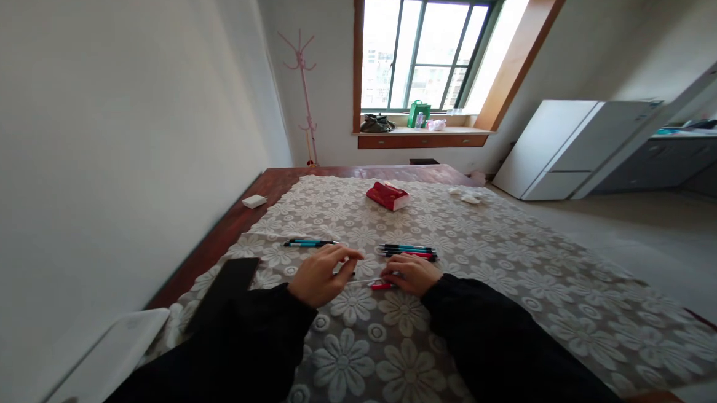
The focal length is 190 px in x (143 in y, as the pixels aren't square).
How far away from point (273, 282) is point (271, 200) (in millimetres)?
378

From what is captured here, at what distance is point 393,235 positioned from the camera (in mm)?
537

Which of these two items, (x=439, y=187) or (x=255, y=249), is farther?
(x=439, y=187)

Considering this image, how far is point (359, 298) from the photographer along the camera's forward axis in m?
0.381

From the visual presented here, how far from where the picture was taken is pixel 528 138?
1670 mm

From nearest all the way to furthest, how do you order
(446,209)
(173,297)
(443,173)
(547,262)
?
(173,297) → (547,262) → (446,209) → (443,173)

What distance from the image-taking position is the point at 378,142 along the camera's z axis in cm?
188.2

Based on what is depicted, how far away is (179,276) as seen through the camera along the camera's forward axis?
0.437 m

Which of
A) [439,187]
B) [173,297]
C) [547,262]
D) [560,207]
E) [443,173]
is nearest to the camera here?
[173,297]

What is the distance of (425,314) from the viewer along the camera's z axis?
1.176 feet

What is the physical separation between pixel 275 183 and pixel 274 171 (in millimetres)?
184

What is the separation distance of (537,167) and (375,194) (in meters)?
1.901

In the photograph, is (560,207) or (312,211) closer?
(312,211)

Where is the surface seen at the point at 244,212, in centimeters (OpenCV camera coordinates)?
(-38.1, 4.7, 63.5)

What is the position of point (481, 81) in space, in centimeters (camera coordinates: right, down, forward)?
(133.3, -170.9, 197.1)

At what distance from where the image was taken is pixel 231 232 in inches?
21.76

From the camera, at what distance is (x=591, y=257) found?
48.4cm

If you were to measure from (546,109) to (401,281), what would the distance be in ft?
7.107

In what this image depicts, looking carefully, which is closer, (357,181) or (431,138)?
(357,181)

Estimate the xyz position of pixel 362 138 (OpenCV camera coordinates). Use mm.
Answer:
(38, -835, 1872)

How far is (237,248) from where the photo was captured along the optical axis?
0.492 m

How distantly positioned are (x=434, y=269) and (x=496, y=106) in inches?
91.14

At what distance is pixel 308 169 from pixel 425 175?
1.936ft
